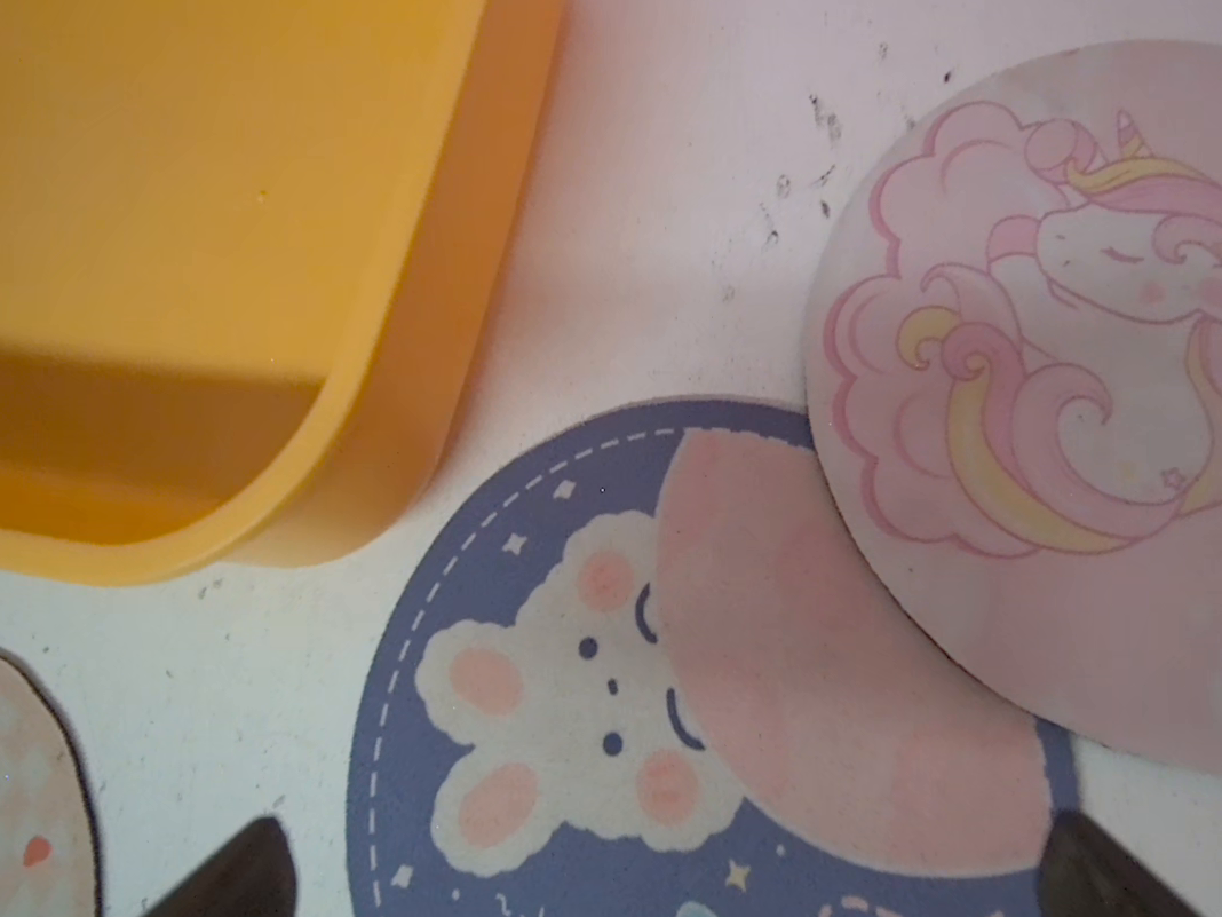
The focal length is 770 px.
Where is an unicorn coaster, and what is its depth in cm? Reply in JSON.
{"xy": [1216, 404], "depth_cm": 19.2}
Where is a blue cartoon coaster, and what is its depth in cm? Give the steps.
Location: (698, 809)
Edge pixels: (353, 757), (1071, 750)
Size in the image = √((1071 − 353)² + (757 − 750)²) = 718 px
Real size ≈ 17.9 cm
Depth = focal length × real size / size in the image = 770 × 17.9 / 718 = 19.2 cm
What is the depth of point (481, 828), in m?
0.193
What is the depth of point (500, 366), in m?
0.233
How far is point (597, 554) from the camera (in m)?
0.209
